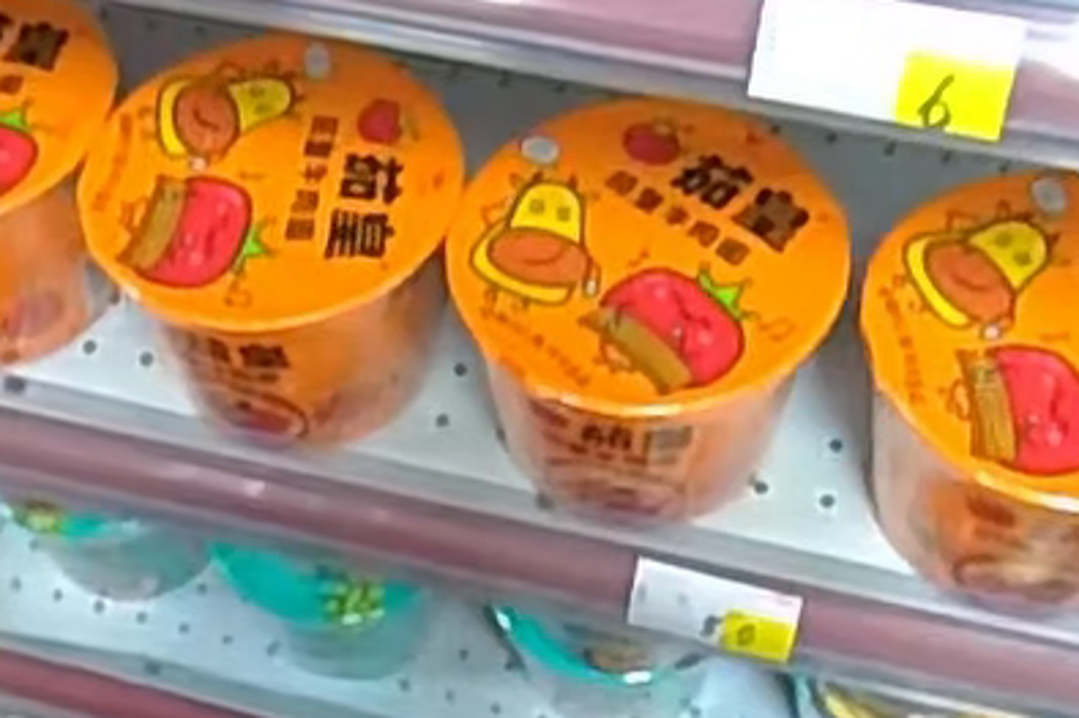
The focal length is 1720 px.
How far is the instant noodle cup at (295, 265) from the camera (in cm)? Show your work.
Edge pixels: (274, 32), (274, 444)
Real span ≈ 15.6 cm
Span in pixels = 444 − 32 = 412 px
Distance from the camera = focal length × real span / span in pixels = 1720 × 15.6 / 412 = 65.1 cm
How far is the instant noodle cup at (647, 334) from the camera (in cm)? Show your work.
Edge pixels: (647, 97), (647, 520)
Real span ≈ 15.4 cm
Span in pixels = 520 − 97 = 423 px
Distance from the camera = focal length × real span / span in pixels = 1720 × 15.4 / 423 = 62.6 cm
